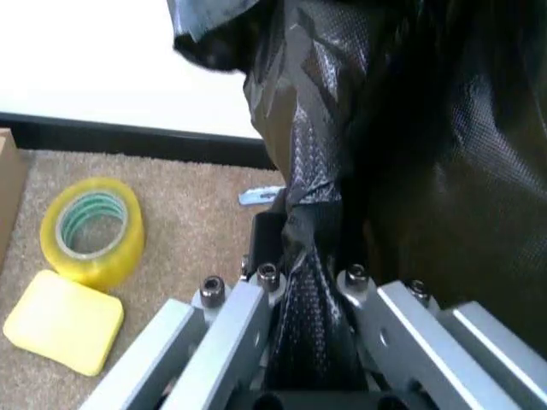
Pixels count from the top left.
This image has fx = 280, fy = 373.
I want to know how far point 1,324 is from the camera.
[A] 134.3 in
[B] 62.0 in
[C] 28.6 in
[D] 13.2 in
D
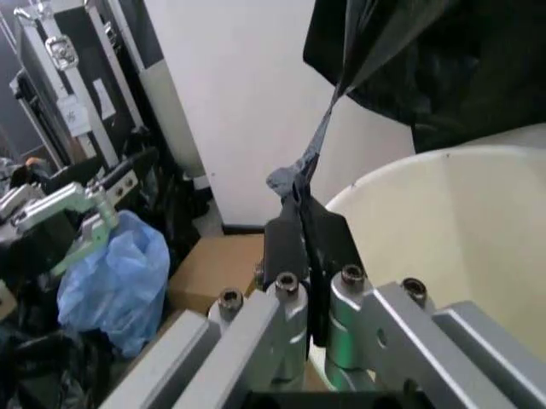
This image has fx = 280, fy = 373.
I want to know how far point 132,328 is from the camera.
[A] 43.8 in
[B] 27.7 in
B
